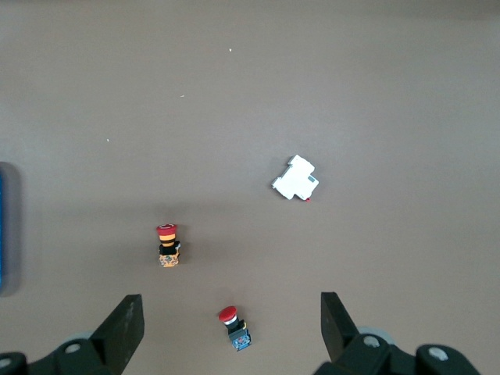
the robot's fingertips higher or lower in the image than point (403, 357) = higher
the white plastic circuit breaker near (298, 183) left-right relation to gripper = right
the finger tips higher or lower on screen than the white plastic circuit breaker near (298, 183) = lower
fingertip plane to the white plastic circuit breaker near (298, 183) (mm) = 403
